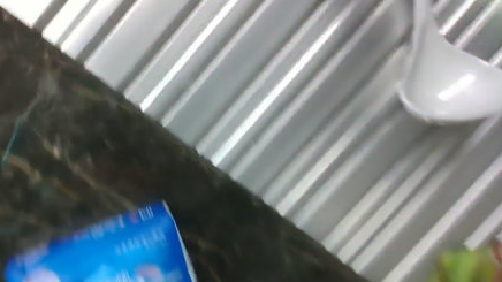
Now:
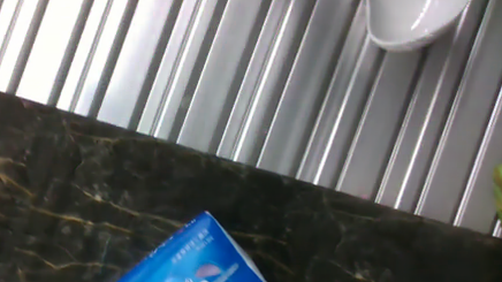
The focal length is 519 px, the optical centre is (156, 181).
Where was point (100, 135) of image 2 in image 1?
[83, 85]
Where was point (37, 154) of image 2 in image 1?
[2, 79]
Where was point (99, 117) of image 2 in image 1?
[88, 66]
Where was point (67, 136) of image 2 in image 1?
[44, 72]
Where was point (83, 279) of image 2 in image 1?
[9, 228]
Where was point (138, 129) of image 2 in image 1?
[127, 95]
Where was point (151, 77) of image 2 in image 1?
[161, 40]
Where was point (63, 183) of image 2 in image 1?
[22, 123]
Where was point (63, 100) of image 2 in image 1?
[52, 30]
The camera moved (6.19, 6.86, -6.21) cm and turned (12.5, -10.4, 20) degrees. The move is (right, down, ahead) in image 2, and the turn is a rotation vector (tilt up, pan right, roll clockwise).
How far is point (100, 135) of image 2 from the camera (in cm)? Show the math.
In image 1: (83, 85)
Lens distortion: small
Without the rotation = (83, 85) rotated by (-12.5, 10.4, -20) degrees = (168, 212)
Disparity in y = 212 - 135 = 77 px
Pixels from centre = 212 - 181 = 31 px
Depth = (focal length * move down - pixels from centre * move ahead) / disparity = (519 * 6.86 - 31 * (-6.21)) / 77 = (3560.34 - (-192.51)) / 77 = 3752.85 / 77 = 48.7 cm
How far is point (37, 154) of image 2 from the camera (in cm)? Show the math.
In image 1: (2, 79)
Lens distortion: small
Without the rotation = (2, 79) rotated by (-12.5, 10.4, -20) degrees = (95, 233)
Disparity in y = 233 - 154 = 79 px
Pixels from centre = 233 - 181 = 52 px
Depth = (focal length * move down - pixels from centre * move ahead) / disparity = (519 * 6.86 - 52 * (-6.21)) / 79 = (3560.34 - (-322.92)) / 79 = 3883.26 / 79 = 49.2 cm
